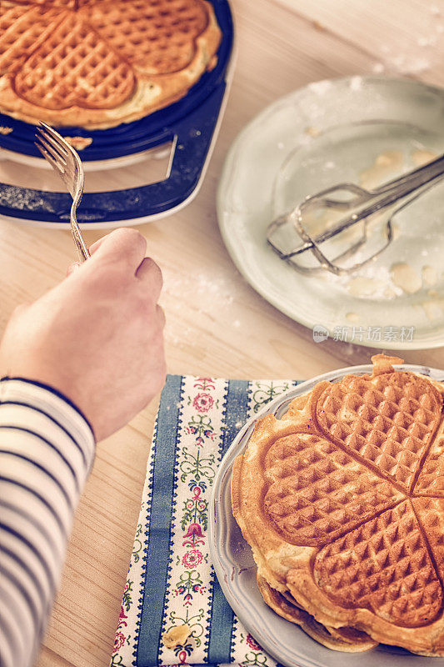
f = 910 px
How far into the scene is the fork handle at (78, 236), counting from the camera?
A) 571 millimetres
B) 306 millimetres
A
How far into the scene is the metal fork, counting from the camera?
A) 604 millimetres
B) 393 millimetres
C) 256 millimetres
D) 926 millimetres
A
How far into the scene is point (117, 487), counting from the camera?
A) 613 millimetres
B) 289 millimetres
A
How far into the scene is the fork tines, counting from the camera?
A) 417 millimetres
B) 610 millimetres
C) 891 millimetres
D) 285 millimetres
B
